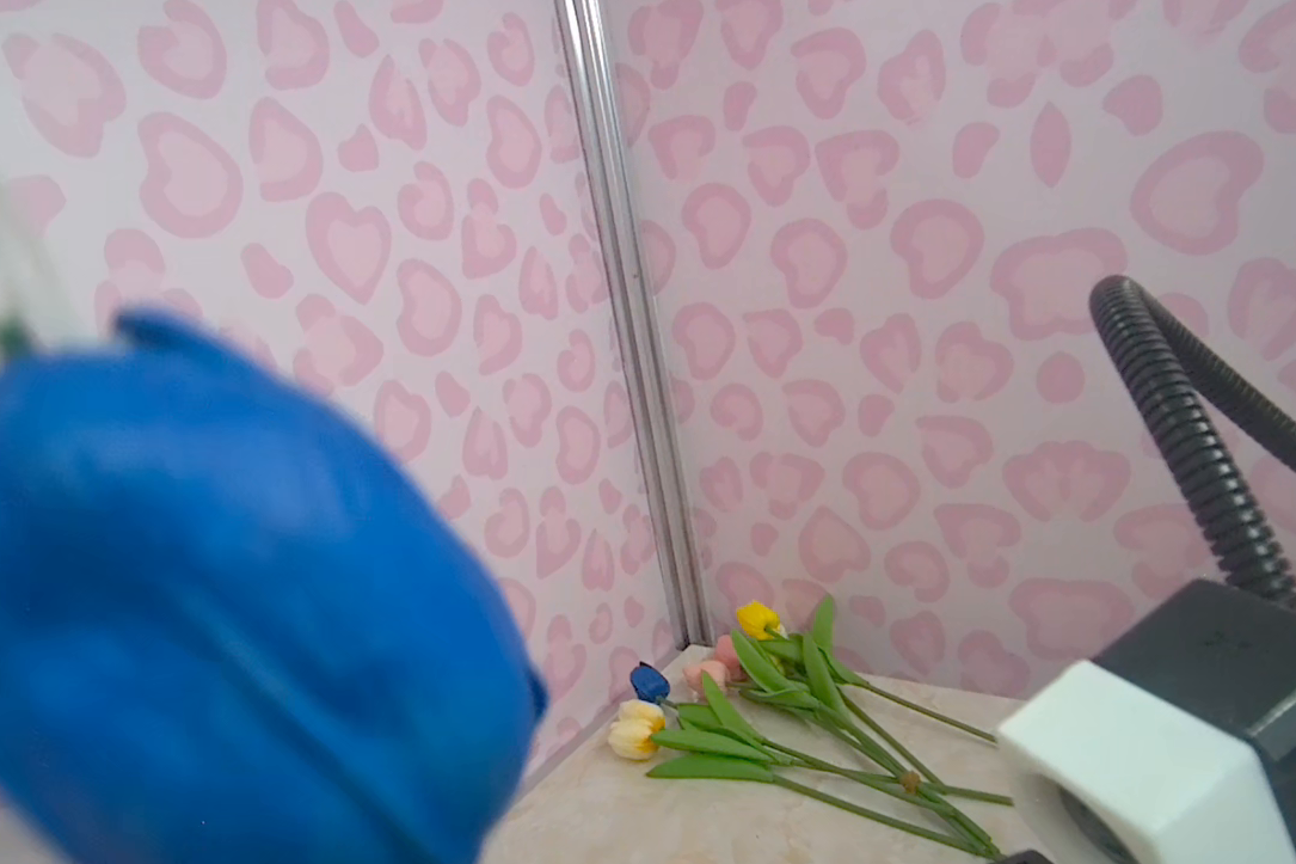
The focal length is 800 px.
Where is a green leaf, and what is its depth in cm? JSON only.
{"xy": [702, 741], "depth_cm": 67.7}
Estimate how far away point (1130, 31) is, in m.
0.533
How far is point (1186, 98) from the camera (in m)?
0.527
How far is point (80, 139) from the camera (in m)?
0.478
